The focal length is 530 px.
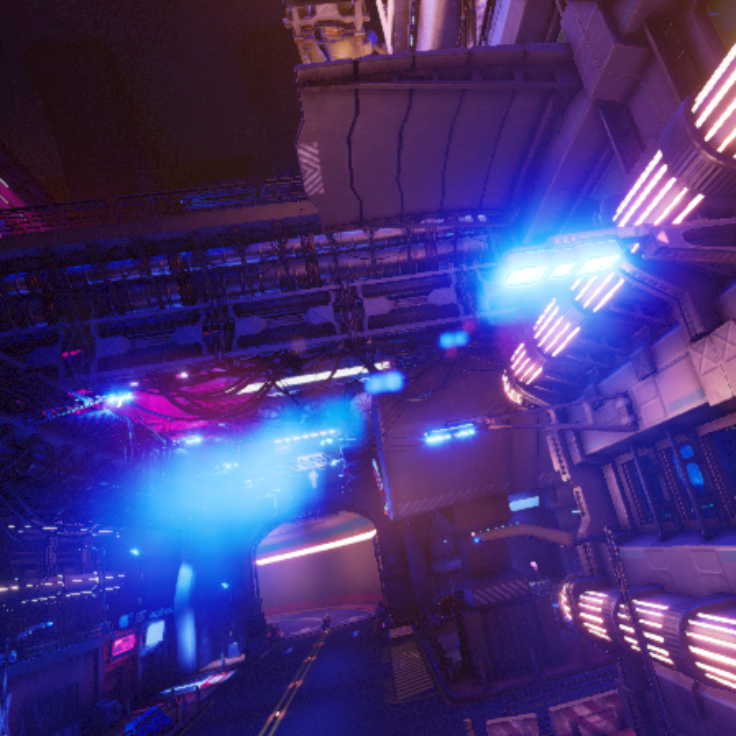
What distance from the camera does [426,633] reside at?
34.3 m

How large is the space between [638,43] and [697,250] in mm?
5153

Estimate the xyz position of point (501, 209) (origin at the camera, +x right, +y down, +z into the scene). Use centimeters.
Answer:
(295, -346, 1111)

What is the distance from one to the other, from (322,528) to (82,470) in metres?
55.5

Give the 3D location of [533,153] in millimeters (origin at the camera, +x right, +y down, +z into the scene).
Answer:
(3025, -3904, 9201)

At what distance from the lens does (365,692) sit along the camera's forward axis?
85.8ft

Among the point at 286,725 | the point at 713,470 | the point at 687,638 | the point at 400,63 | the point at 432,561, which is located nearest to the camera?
the point at 687,638

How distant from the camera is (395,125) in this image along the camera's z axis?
28.4 feet

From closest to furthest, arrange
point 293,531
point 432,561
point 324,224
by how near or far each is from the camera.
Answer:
point 324,224 → point 432,561 → point 293,531

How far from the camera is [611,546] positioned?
6.93 metres

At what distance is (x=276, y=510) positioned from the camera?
48.5 meters

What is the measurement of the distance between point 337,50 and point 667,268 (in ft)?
61.5

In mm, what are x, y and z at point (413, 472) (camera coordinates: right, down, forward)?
(2175, 4738, 24021)

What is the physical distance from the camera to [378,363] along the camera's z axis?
192 feet

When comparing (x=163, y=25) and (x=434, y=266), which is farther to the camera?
(x=163, y=25)

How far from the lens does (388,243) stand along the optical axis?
2134 cm

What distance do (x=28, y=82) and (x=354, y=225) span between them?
7756cm

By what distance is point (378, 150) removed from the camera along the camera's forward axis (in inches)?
360

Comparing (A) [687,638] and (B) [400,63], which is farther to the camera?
(B) [400,63]

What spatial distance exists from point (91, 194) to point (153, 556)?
45.7m

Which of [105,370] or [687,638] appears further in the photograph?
[105,370]

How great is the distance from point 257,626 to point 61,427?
3489cm

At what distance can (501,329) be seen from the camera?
2270cm
